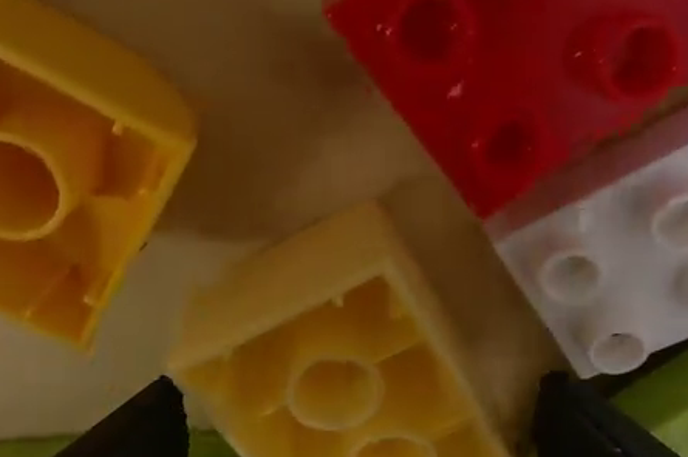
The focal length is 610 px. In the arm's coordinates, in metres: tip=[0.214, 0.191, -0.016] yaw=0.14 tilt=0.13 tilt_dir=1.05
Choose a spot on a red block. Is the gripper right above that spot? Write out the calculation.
Red block: at (532, 17)
Going straight down, the gripper lands at: (362, 409)
Offset right in the picture ≈ 0.021 m
Offset up in the picture ≈ 0.060 m
Picture right, in the arm's axes = (cos(yaw), sin(yaw)) = (cos(0.14), sin(0.14)) = (0.990, 0.140)
Picture up, in the arm's axes = (-sin(yaw), cos(yaw)) = (-0.140, 0.990)
Move = offset right × picture right + offset up × picture up = 0.021 × (0.990, 0.140) + 0.060 × (-0.140, 0.990) = (0.012, 0.062) m
Goal = tip + move = (0.214, 0.191) + (0.012, 0.062) = (0.226, 0.253) m
Length of the move = √(0.012² + 0.062²) = 0.063 m
Lined up (within 0.02 m)? 0.063 ≥ 0.02, so no
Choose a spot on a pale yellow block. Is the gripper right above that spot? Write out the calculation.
Pale yellow block: at (384, 425)
Going straight down, the gripper lands at: (362, 409)
Offset right in the picture ≈ 0.002 m
Offset up in the picture ≈ 0.003 m
Picture right, in the arm's axes = (cos(yaw), sin(yaw)) = (cos(0.14), sin(0.14)) = (0.990, 0.140)
Picture up, in the arm's axes = (-sin(yaw), cos(yaw)) = (-0.140, 0.990)
Move = offset right × picture right + offset up × picture up = 0.002 × (0.990, 0.140) + 0.003 × (-0.140, 0.990) = (0.002, 0.003) m
Goal = tip + move = (0.214, 0.191) + (0.002, 0.003) = (0.216, 0.194) m
Length of the move = √(0.002² + 0.003²) = 0.004 m
Lined up (within 0.02 m)? 0.004 < 0.02, so yes
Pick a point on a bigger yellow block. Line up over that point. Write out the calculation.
Bigger yellow block: at (8, 148)
Going straight down, the gripper lands at: (362, 409)
Offset right in the picture ≈ -0.043 m
Offset up in the picture ≈ 0.044 m
Picture right, in the arm's axes = (cos(yaw), sin(yaw)) = (cos(0.14), sin(0.14)) = (0.990, 0.140)
Picture up, in the arm's axes = (-sin(yaw), cos(yaw)) = (-0.140, 0.990)
Move = offset right × picture right + offset up × picture up = -0.043 × (0.990, 0.140) + 0.044 × (-0.140, 0.990) = (-0.049, 0.038) m
Goal = tip + move = (0.214, 0.191) + (-0.049, 0.038) = (0.165, 0.229) m
Length of the move = √((-0.049)² + 0.038²) = 0.062 m
Lined up already (within 0.02 m)? 0.062 ≥ 0.02, so no
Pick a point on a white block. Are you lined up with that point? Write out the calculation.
White block: at (687, 218)
Going straight down, the gripper lands at: (362, 409)
Offset right in the picture ≈ 0.047 m
Offset up in the picture ≈ 0.032 m
Picture right, in the arm's axes = (cos(yaw), sin(yaw)) = (cos(0.14), sin(0.14)) = (0.990, 0.140)
Picture up, in the arm's axes = (-sin(yaw), cos(yaw)) = (-0.140, 0.990)
Move = offset right × picture right + offset up × picture up = 0.047 × (0.990, 0.140) + 0.032 × (-0.140, 0.990) = (0.042, 0.038) m
Goal = tip + move = (0.214, 0.191) + (0.042, 0.038) = (0.256, 0.229) m
Length of the move = √(0.042² + 0.038²) = 0.057 m
Lined up (within 0.02 m)? 0.057 ≥ 0.02, so no
